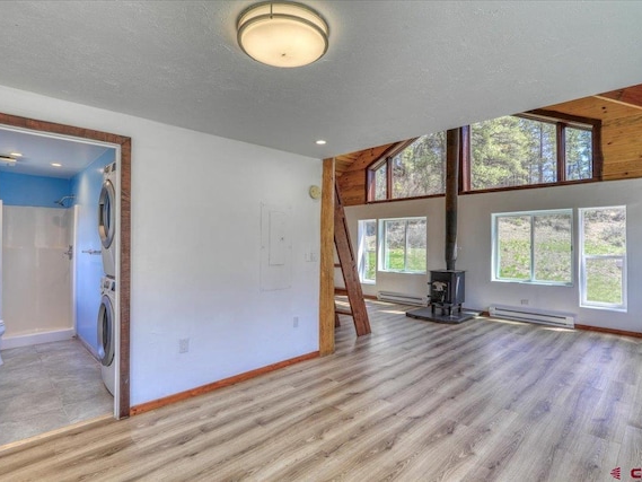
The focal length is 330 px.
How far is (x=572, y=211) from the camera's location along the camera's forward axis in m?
5.30

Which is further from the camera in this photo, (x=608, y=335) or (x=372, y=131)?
(x=608, y=335)

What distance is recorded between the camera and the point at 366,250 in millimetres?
8393

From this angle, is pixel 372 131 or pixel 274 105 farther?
pixel 372 131

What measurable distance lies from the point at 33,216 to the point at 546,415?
20.4ft

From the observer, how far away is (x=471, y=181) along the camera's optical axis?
6.61 m

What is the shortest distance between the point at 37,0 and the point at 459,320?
6032mm

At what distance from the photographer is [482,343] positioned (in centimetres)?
444

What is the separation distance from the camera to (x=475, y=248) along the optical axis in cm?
636

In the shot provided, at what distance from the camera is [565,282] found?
5.42 metres

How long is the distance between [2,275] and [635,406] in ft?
22.5

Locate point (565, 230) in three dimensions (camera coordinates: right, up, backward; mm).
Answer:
(4075, 168, -5453)

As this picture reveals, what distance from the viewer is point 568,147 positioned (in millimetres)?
5480

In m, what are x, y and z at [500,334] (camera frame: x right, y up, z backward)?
(2.68, -1.40, -4.88)

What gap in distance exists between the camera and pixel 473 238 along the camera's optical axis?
6384mm

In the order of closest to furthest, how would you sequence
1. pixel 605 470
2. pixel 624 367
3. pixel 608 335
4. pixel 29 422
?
pixel 605 470 → pixel 29 422 → pixel 624 367 → pixel 608 335

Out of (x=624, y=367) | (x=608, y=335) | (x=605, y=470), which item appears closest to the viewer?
(x=605, y=470)

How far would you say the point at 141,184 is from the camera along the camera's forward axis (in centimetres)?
260

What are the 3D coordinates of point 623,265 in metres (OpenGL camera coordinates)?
(4.49, -0.37, -4.87)

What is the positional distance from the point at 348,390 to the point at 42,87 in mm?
3228

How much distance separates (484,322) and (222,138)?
16.9 ft

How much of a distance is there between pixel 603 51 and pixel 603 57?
7 centimetres

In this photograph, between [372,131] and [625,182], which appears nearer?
[372,131]
